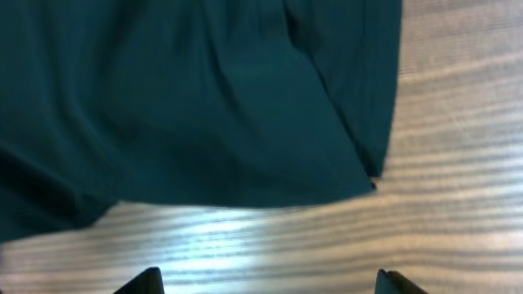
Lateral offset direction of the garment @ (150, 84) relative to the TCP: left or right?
left
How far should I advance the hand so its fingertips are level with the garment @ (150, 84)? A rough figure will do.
approx. 0.14 metres
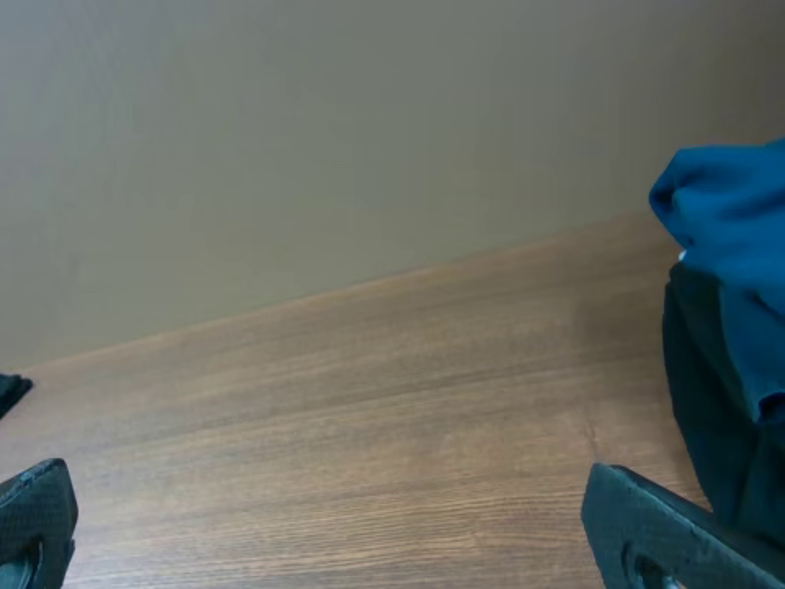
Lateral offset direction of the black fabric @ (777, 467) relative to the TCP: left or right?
right
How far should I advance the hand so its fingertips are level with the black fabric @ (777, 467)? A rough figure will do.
approx. 0.12 metres
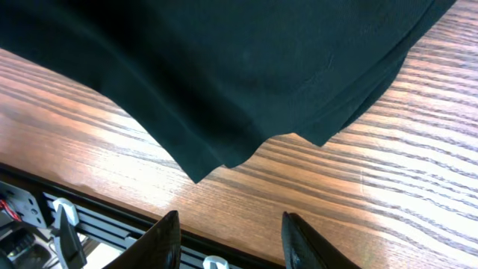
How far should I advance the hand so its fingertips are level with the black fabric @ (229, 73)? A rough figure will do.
approx. 0.10 metres
